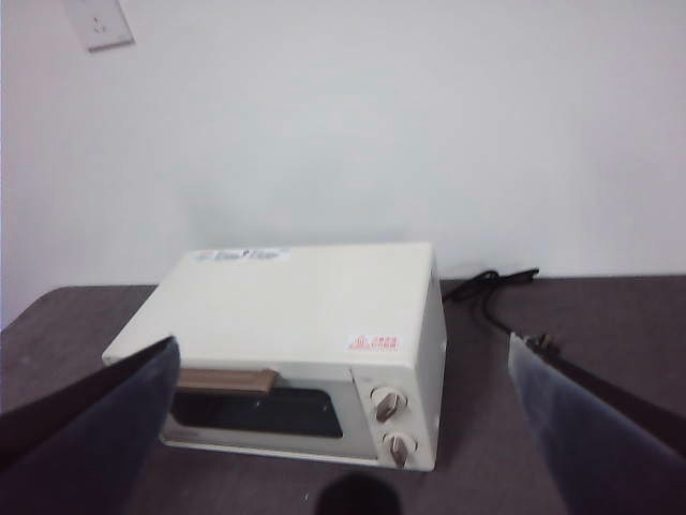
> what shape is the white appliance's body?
It's a wide, low rectangular box.
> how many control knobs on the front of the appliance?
Two knobs
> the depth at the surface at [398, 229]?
82.0 centimeters
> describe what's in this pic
A cream-white toaster oven sits on a dark surface against a white wall, with a black power cord behind it and dark blurry gripper parts at the edges of the view.
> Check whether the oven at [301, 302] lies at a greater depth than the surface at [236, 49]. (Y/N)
N
